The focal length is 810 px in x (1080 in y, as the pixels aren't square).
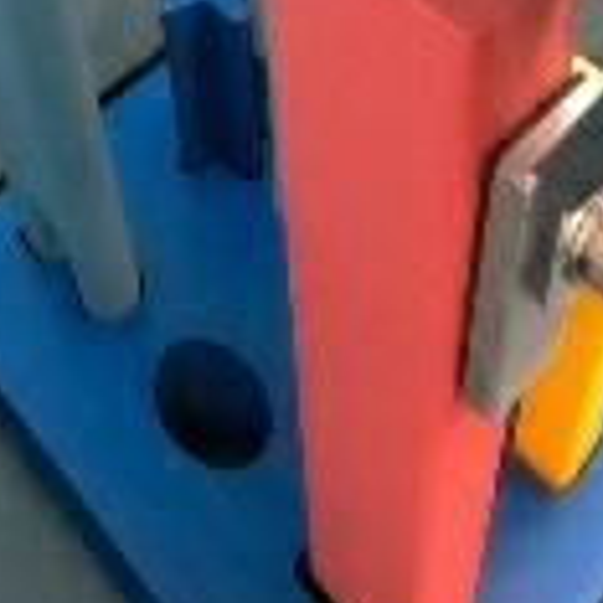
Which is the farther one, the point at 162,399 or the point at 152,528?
the point at 162,399

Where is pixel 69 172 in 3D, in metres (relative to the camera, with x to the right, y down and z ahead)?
(-0.066, -0.027, 0.241)

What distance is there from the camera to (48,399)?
0.262 meters

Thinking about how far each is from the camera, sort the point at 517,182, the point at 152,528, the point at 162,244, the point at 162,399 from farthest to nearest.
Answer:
1. the point at 162,244
2. the point at 162,399
3. the point at 152,528
4. the point at 517,182

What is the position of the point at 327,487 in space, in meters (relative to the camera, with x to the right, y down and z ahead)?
(0.007, 0.035, 0.199)

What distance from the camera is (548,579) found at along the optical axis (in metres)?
0.223

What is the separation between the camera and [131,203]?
30.5cm

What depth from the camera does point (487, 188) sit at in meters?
0.121

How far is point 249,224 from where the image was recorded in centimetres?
29.7

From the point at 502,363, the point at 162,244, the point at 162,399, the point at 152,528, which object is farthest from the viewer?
the point at 162,244

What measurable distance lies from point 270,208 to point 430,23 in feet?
0.641

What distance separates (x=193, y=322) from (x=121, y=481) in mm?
50

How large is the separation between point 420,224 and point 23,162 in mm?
169

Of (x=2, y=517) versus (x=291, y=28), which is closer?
(x=291, y=28)

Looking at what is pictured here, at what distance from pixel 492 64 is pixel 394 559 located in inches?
4.11

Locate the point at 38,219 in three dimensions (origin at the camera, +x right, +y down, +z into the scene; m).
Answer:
(-0.088, -0.020, 0.281)

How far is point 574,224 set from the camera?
0.117m

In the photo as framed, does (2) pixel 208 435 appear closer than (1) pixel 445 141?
No

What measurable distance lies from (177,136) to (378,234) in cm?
19.9

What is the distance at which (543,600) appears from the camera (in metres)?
0.221

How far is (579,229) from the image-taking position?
11.7cm

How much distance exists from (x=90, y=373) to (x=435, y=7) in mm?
187

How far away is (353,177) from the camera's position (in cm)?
13.3
